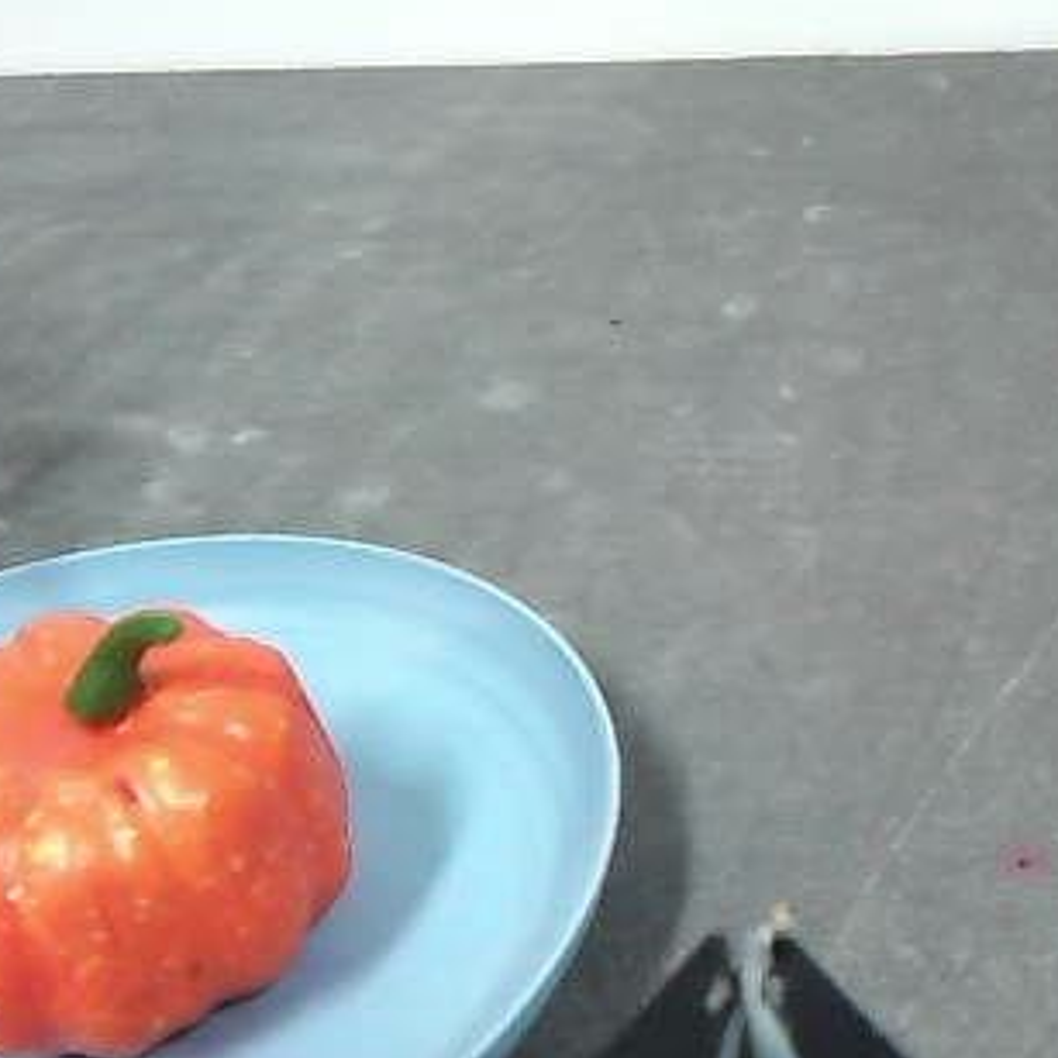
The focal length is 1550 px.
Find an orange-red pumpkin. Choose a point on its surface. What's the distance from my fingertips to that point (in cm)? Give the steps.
Where the fingertips would meet: pixel (746, 974), depth ≈ 13.4 cm
Orange-red pumpkin: pixel (94, 835), depth ≈ 23.7 cm
Ahead = object depth - fingertip depth = 23.7 - 13.4 = 10.3 cm
Right of the fingertips ≈ -9.9 cm
Down from the fingertips ≈ -0.1 cm
Total distance = sqrt(ahead^2 + right^2 + down^2) = sqrt(10.3^2 + (-9.9)^2 + (-0.1)^2) = 14.3 cm
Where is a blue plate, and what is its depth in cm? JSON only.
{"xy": [484, 749], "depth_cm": 32.4}
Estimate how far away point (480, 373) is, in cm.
47.8
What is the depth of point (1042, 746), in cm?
32.3
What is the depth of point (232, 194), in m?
0.616
